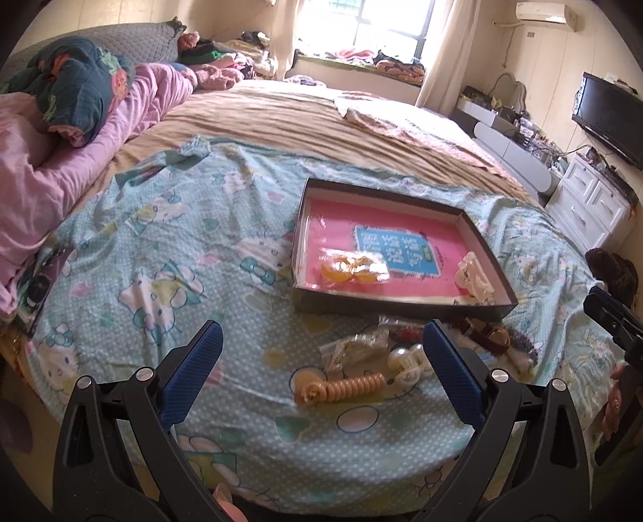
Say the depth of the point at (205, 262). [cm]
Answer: 27.5 cm
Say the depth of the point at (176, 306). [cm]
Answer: 22.2 cm
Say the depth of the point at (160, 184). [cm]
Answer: 37.1 cm
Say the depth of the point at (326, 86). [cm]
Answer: 228.9 cm
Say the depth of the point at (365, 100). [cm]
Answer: 127.9 cm
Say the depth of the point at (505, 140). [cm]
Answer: 147.5 cm
